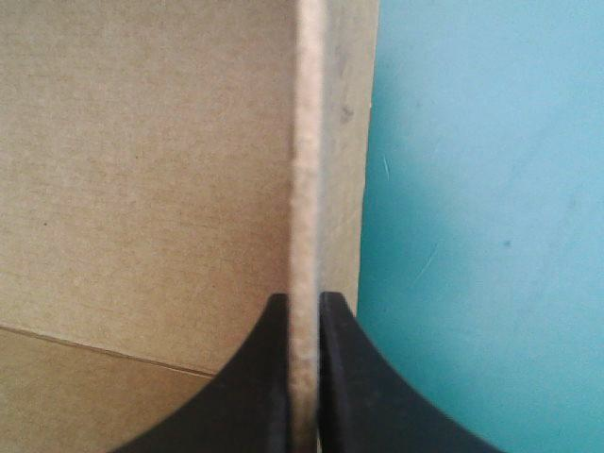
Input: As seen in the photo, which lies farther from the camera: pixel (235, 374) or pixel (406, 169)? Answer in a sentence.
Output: My answer is pixel (406, 169).
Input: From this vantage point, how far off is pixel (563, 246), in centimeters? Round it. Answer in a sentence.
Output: I'd say 24 centimeters.
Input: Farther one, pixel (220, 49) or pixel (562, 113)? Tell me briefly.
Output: Pixel (562, 113), by depth.
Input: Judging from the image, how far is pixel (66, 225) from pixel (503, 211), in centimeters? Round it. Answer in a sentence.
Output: The distance is about 22 centimeters.
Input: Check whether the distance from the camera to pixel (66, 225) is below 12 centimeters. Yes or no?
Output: no
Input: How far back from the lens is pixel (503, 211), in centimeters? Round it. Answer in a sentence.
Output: That's 25 centimeters.
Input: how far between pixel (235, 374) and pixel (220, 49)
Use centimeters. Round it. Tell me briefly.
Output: About 15 centimeters apart.
